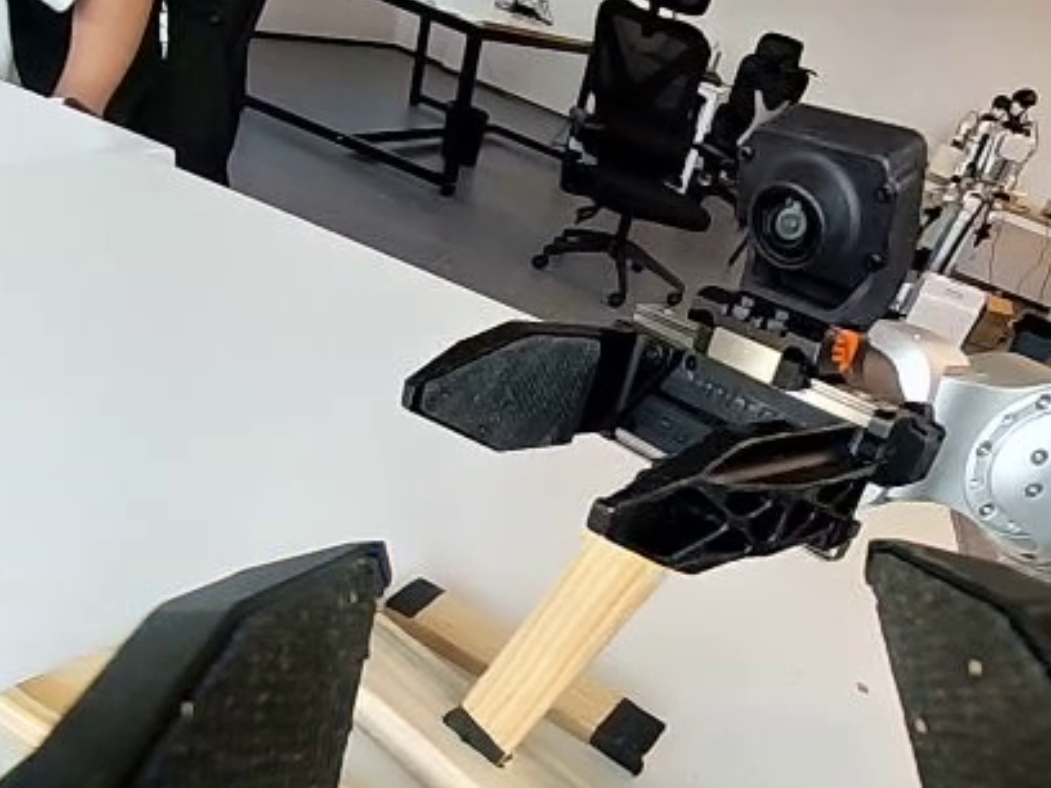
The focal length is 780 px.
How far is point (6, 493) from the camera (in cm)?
33.4
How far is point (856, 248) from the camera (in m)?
0.19
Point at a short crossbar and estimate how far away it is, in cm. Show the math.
Pixel: (555, 645)
Edges: (524, 620), (585, 671)
Size in the image = √((585 - 524)² + (671 - 620)²) = 80 px
Actual size ≈ 2.6 cm
Distance = focal length × actual size / size in the image = 780 × 2.6 / 80 = 25.4 cm
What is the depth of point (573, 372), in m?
0.19
